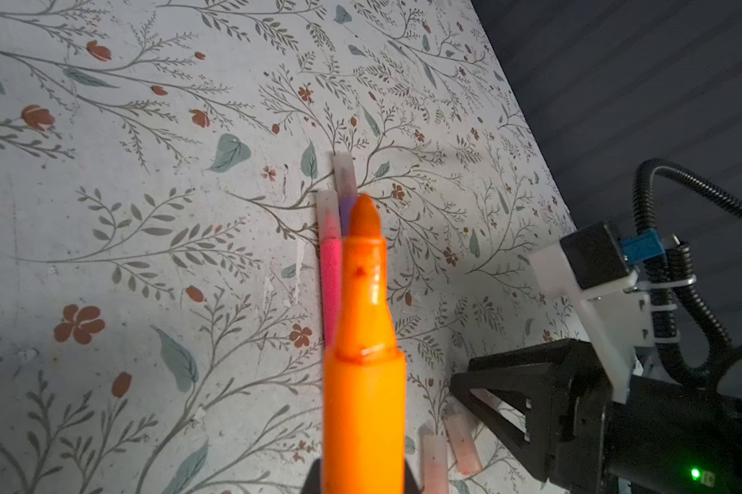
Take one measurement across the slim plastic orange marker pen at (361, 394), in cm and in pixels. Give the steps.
Real size ~ 1.4 cm
Endpoints: (323, 394), (404, 395)
Apparent size = sqrt((404 - 323)**2 + (395 - 394)**2) = 81 px
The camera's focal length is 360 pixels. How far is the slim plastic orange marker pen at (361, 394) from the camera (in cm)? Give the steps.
Distance from the camera = focal length * real size / apparent size = 360 * 1.4 / 81 = 6.2 cm
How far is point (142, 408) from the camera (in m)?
0.155
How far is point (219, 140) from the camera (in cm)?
22.3
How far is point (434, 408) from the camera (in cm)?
26.2
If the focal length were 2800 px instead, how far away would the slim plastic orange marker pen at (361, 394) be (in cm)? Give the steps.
Distance from the camera = focal length * real size / apparent size = 2800 * 1.4 / 81 = 48.4 cm
